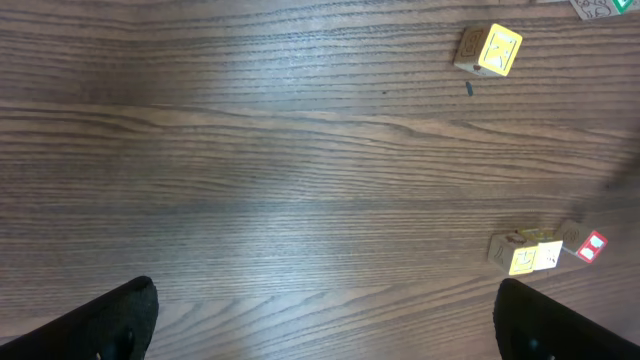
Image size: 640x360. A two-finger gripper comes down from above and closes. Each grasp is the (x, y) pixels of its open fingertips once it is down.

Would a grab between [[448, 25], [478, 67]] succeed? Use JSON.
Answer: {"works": false, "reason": "finger_hits_object"}

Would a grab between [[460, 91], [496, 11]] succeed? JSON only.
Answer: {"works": true}

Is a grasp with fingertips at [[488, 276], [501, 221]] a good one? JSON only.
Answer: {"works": true}

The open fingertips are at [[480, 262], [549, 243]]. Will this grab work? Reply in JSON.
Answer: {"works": true}

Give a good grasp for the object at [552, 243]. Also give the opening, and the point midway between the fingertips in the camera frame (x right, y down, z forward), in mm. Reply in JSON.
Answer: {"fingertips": [[502, 275], [510, 217]], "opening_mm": 70, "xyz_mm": [193, 70, 335]}

